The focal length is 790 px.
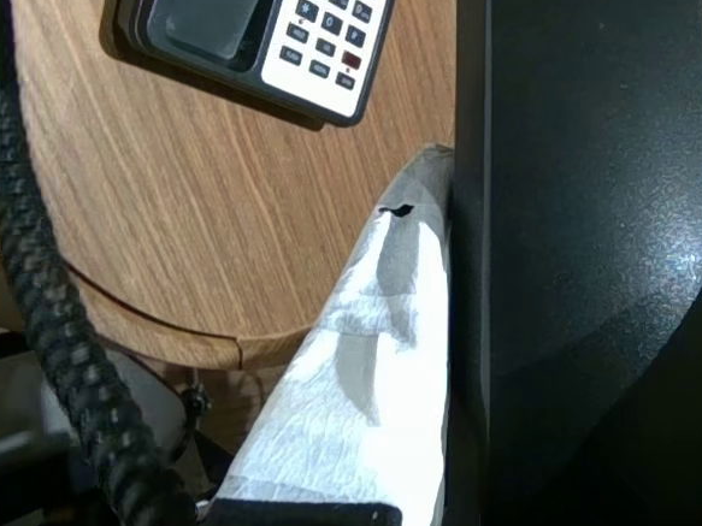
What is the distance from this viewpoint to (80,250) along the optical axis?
0.39 m

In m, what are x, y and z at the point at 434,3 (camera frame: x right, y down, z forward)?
(0.063, -0.194, 0.573)

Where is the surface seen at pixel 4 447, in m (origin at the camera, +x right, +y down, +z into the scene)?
(-0.283, 0.153, 0.733)

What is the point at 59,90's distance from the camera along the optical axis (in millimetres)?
375

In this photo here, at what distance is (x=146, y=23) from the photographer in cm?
36.9

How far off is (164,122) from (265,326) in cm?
13.1

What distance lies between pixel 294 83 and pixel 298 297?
0.13 meters

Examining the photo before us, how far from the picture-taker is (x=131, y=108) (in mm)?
403

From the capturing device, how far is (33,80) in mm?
364

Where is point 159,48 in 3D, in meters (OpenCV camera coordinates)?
(-0.085, -0.098, 0.376)

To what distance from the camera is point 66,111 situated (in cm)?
37.9

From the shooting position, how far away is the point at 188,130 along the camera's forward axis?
1.409 feet

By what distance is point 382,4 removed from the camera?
466 millimetres

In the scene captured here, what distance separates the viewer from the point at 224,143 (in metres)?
0.45
